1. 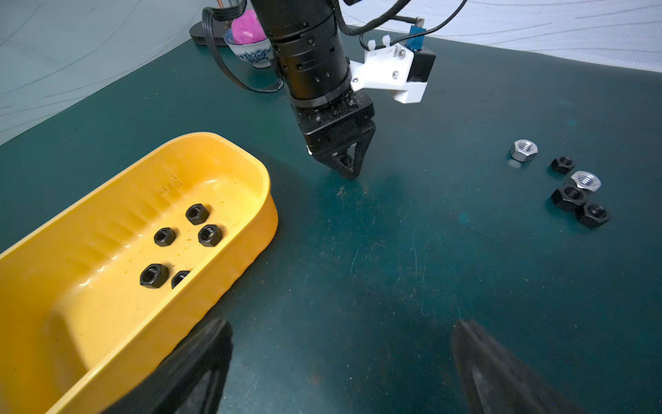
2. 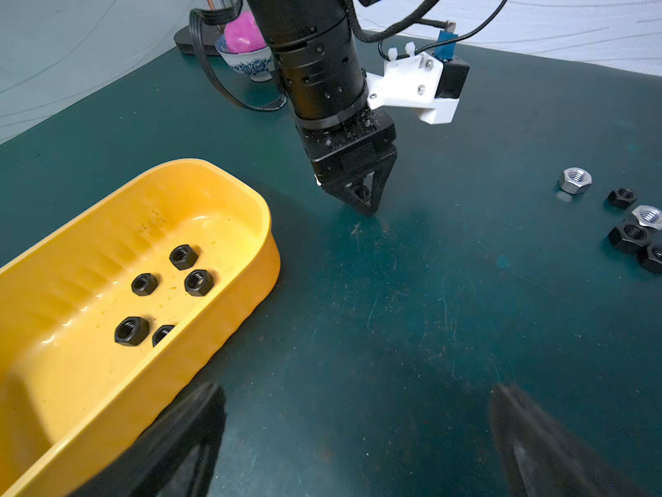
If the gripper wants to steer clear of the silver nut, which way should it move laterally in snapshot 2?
left
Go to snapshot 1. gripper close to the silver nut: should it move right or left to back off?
left
